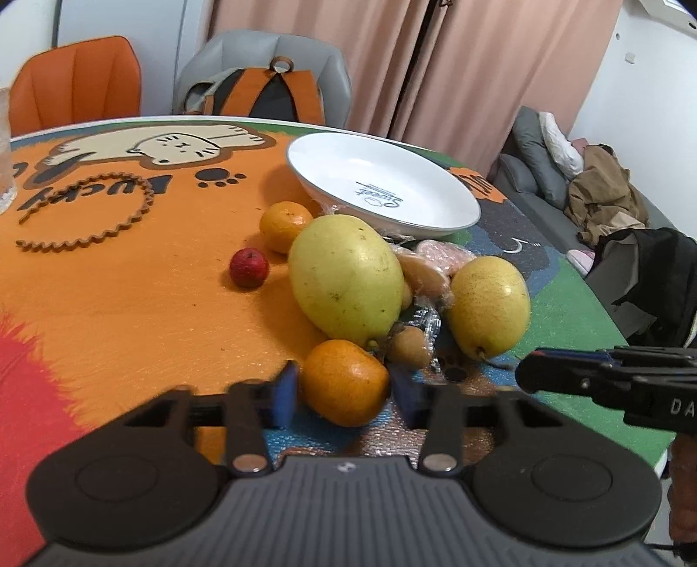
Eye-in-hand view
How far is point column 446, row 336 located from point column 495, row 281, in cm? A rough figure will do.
5

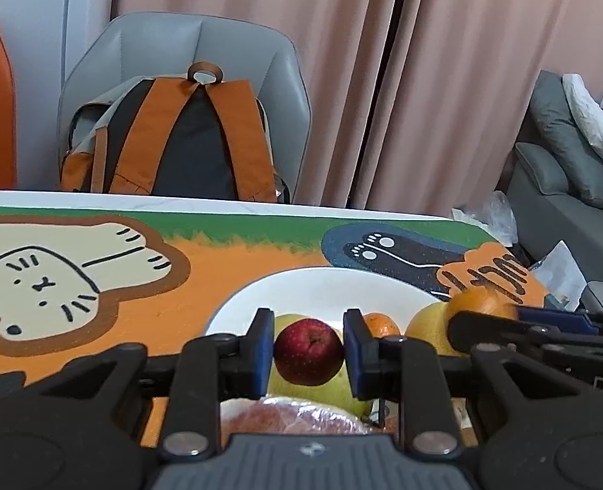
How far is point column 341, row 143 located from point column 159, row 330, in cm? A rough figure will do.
142

